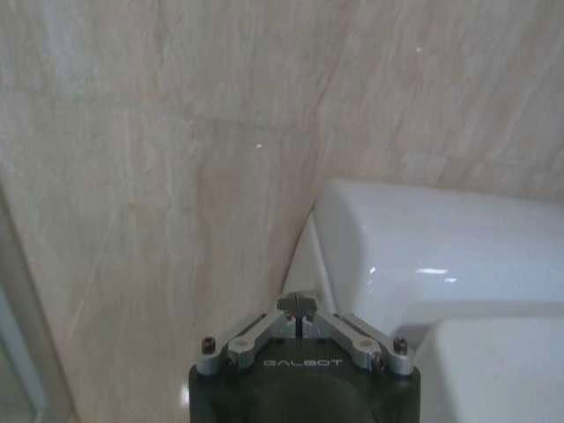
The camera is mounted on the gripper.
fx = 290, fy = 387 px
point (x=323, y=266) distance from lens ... 321 mm
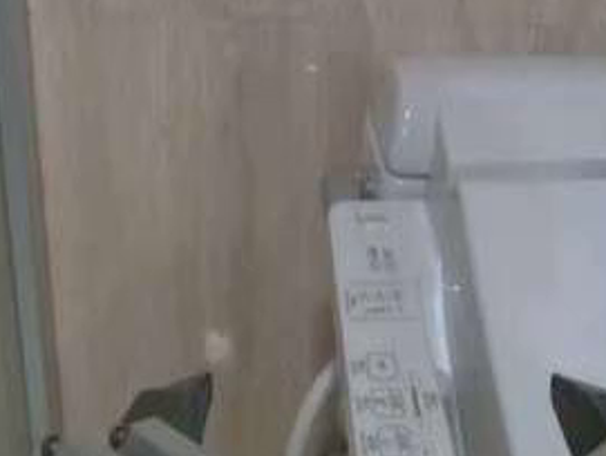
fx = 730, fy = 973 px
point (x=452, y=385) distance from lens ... 549 mm
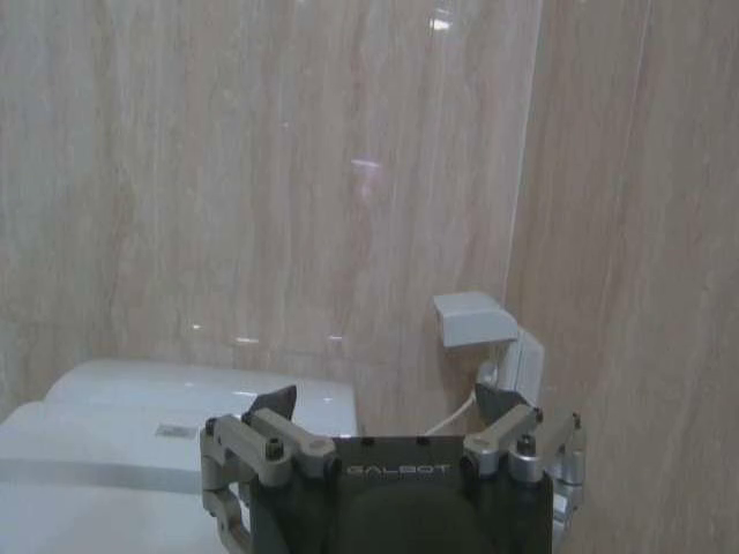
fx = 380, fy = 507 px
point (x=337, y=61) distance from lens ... 630 mm
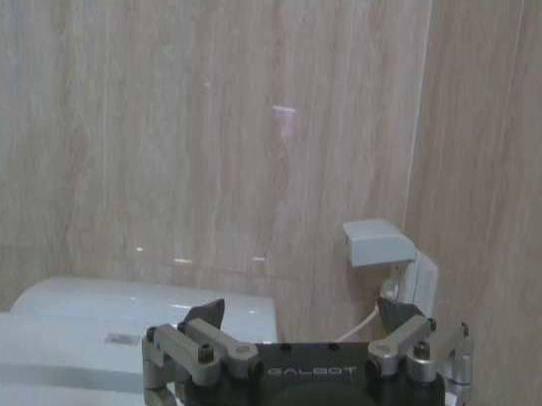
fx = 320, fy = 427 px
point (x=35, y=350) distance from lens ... 417 mm
